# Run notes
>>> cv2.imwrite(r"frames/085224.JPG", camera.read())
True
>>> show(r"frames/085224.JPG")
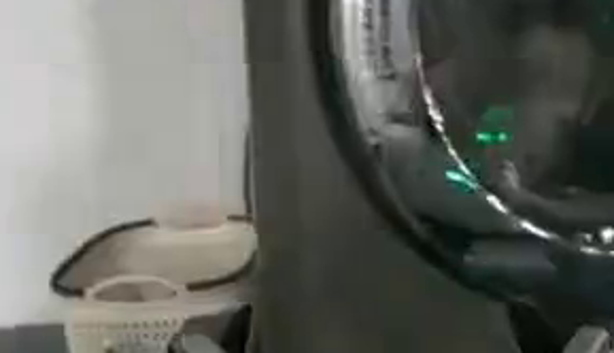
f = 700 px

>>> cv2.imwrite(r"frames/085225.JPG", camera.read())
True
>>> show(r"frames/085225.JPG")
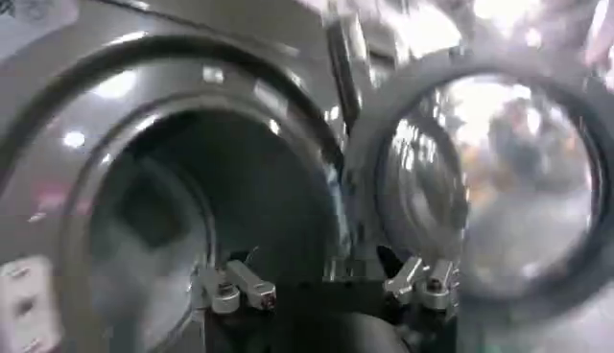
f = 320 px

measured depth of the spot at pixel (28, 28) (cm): 31
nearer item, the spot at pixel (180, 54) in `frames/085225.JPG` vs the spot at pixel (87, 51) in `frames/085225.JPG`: spot at pixel (87, 51) in `frames/085225.JPG`
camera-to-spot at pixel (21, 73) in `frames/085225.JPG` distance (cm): 30
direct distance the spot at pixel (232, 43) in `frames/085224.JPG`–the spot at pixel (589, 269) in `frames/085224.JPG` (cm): 104
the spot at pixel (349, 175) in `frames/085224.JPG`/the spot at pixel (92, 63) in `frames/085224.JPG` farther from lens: spot at pixel (92, 63) in `frames/085224.JPG`
